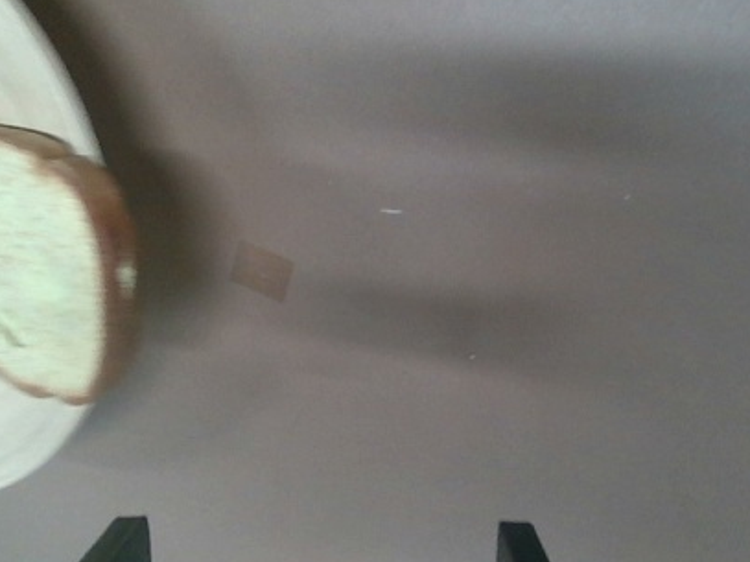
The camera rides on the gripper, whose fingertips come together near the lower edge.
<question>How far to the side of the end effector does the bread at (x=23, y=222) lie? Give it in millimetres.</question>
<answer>Probably 142 millimetres left.</answer>
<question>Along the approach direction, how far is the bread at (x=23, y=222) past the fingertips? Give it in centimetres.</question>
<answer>About 15.7 centimetres.</answer>
